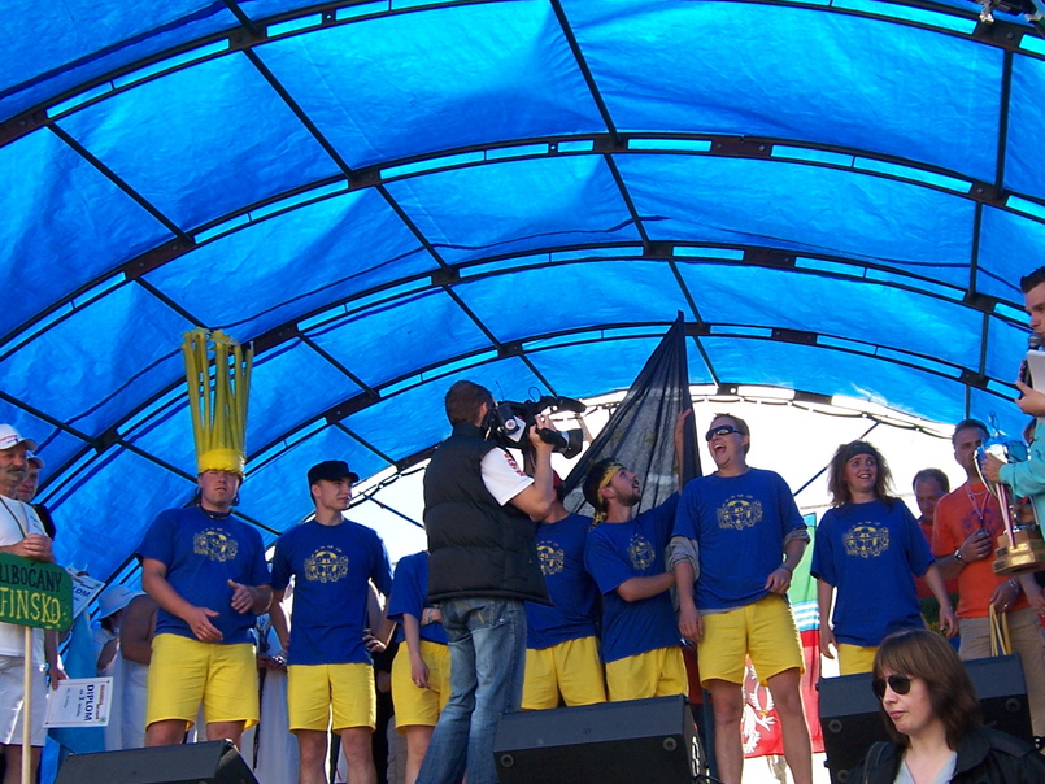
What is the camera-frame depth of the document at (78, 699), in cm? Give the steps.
Edges: (47, 703), (110, 702)
True span across the line of sight: about 27.4 cm
Span in the image = sqrt((110 - 47)^2 + (703 - 702)^2) = 63 px
Focal length: about 1270 px
Distance from the camera = focal length * true span / span in the image = 1270 * 27.4 / 63 = 552.3 cm
